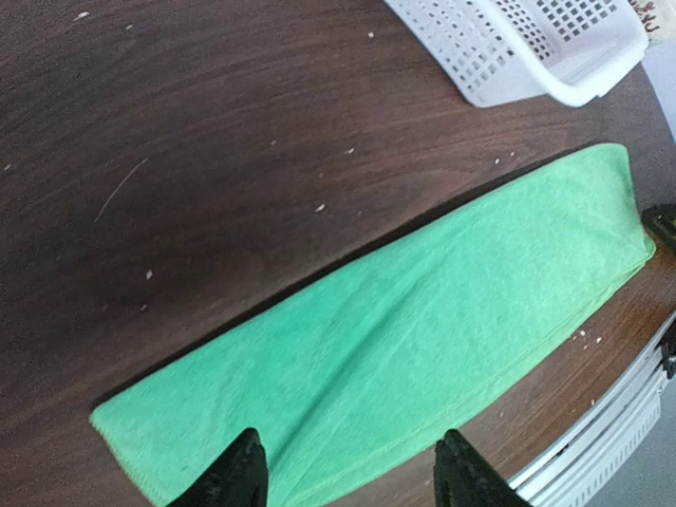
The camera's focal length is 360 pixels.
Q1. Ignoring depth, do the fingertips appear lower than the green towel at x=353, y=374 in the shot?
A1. yep

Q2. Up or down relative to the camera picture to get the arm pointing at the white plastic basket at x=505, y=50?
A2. up

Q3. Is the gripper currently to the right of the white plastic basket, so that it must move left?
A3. nope

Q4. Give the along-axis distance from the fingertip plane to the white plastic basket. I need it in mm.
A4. 161

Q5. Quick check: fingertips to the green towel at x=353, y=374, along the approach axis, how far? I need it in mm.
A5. 114

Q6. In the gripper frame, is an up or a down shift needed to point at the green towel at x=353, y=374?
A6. down

